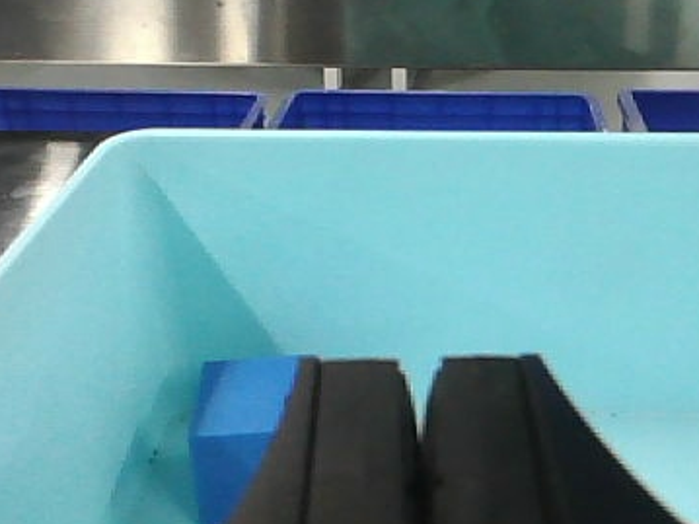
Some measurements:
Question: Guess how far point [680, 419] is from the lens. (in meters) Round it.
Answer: Around 0.32 metres

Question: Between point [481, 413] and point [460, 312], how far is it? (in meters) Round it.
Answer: Around 0.22 metres

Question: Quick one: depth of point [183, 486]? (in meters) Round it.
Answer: Around 0.31 metres

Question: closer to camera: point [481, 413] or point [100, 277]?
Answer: Point [481, 413]

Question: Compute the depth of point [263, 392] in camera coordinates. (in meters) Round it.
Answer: Around 0.29 metres

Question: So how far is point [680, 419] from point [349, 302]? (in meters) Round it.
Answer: Around 0.12 metres

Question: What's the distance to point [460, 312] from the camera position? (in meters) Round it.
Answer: Around 0.32 metres

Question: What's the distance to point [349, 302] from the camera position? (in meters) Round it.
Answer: Around 0.32 metres

